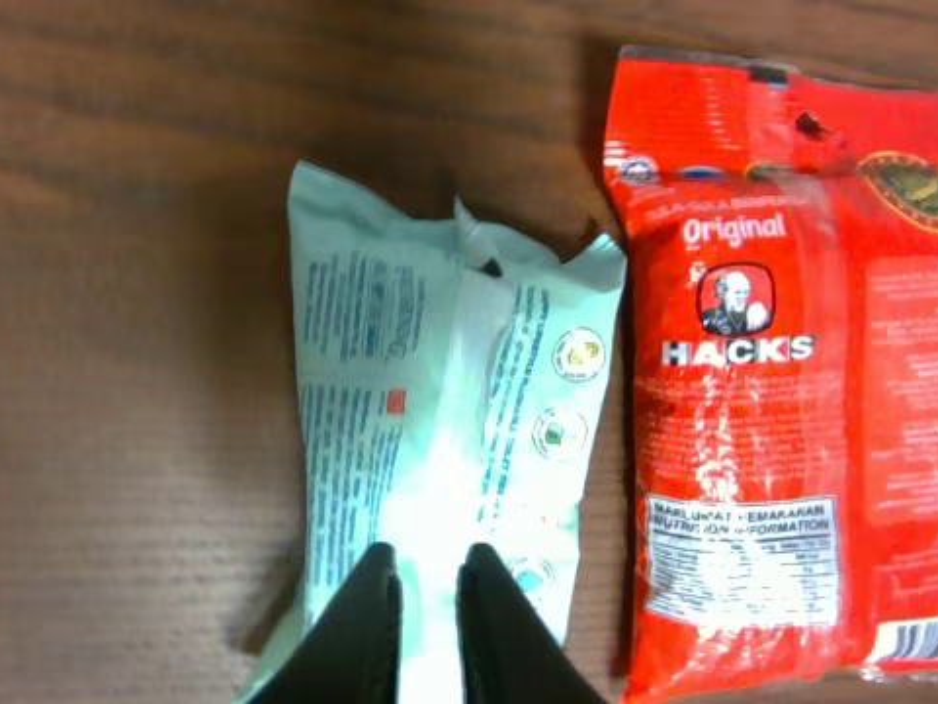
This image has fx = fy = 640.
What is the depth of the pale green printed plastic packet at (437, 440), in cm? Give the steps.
True size ≈ 6.6 cm
Edges: (304, 430), (589, 452)
Size in pixels = √((589 - 304)² + (452 - 430)²) = 286 px
Depth = focal length · true size / size in pixels = 640 · 6.6 / 286 = 14.8 cm
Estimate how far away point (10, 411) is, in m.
0.15
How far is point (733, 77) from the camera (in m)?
0.15
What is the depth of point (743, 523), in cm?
14.9
